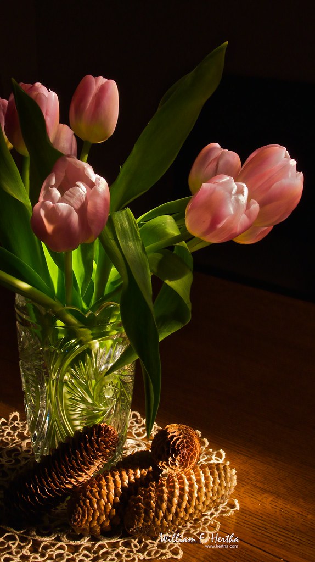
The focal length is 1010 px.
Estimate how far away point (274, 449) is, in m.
1.238
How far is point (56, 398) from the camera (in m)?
1.086
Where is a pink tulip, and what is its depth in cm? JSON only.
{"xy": [70, 205], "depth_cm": 89.2}
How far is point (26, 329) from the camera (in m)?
1.091
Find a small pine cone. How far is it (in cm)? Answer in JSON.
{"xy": [61, 472], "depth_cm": 104.6}
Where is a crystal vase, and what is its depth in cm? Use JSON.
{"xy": [71, 372], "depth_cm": 108.1}
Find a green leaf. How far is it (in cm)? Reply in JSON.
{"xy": [136, 301], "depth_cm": 95.2}
